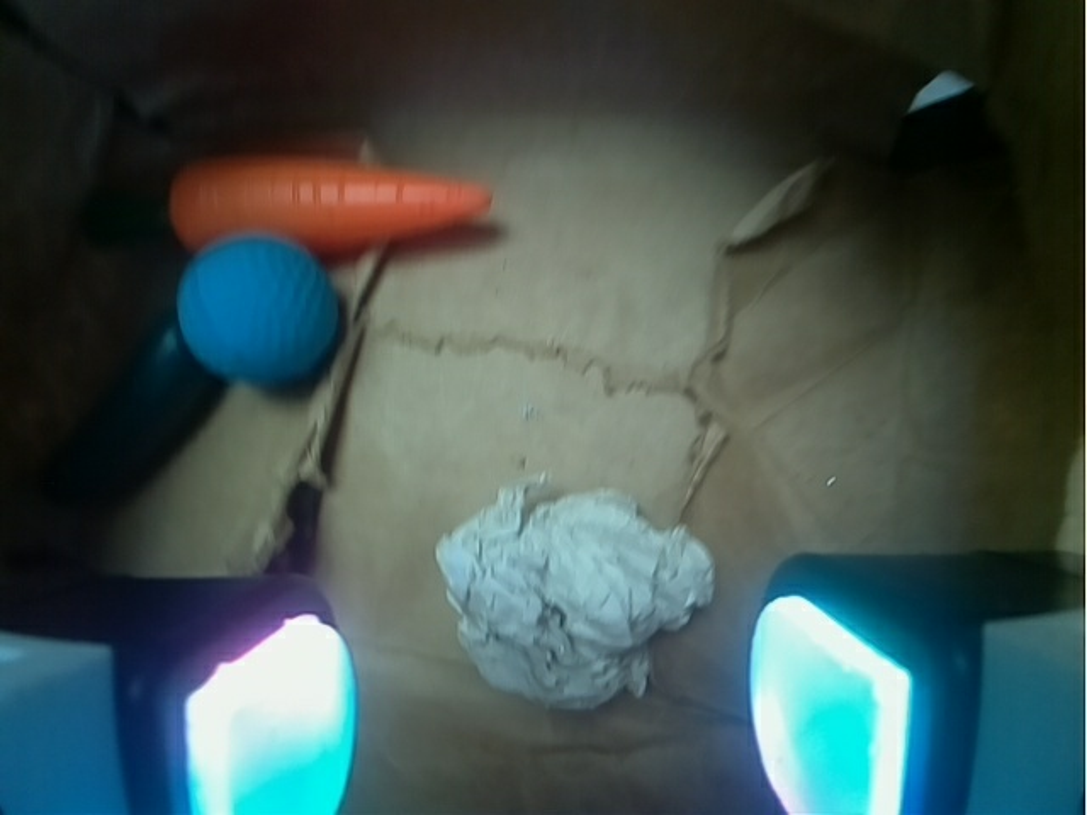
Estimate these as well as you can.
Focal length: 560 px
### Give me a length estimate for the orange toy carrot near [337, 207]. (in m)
around 0.089 m

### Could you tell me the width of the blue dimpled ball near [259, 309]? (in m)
around 0.039 m

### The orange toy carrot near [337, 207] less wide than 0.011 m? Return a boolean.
false

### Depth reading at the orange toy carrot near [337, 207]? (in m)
around 0.149 m

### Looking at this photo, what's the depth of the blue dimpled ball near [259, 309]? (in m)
around 0.134 m

